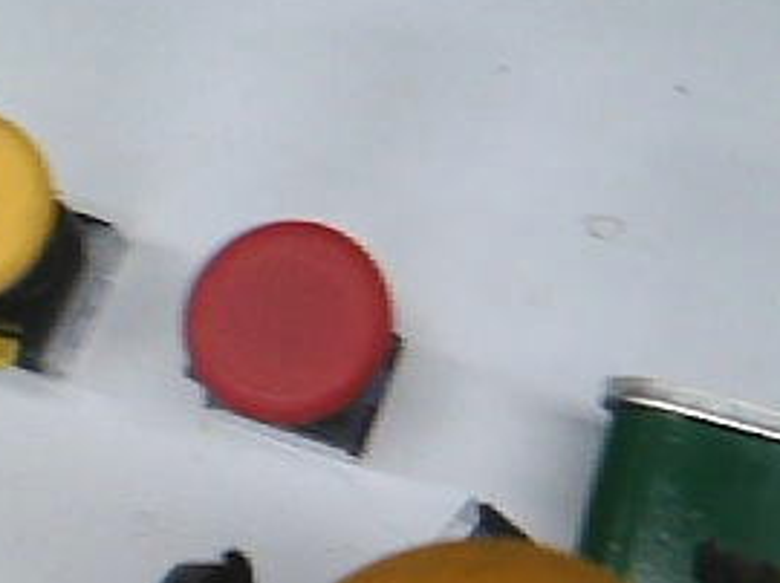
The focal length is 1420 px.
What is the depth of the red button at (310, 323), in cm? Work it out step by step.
Actual size ≈ 3.7 cm
Endpoints: (186, 323), (391, 323)
Size in pixels = 391 - 186 = 205 px
Distance = focal length × actual size / size in pixels = 1420 × 3.7 / 205 = 25.6 cm
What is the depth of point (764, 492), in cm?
26.4
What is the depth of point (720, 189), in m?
0.347
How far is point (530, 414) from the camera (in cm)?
33.3
